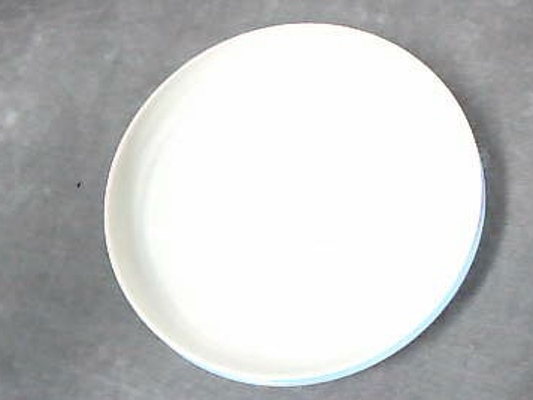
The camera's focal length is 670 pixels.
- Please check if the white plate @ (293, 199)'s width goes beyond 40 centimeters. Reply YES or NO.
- NO
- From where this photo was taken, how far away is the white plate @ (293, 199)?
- 0.384 meters
